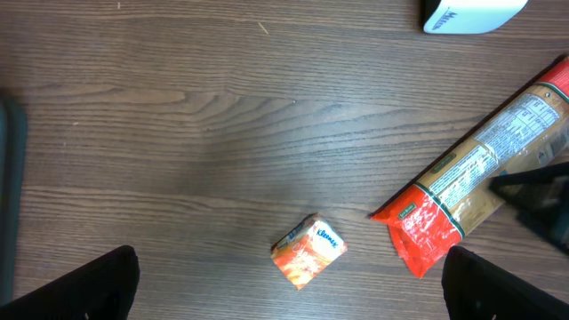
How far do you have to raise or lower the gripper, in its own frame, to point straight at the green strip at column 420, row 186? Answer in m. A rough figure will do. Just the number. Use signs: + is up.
-0.10
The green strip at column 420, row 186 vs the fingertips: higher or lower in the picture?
higher
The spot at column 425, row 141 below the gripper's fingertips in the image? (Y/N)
N
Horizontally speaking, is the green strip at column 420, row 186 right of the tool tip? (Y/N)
Y
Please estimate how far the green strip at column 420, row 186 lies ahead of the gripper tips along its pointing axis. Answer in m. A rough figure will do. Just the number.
0.21
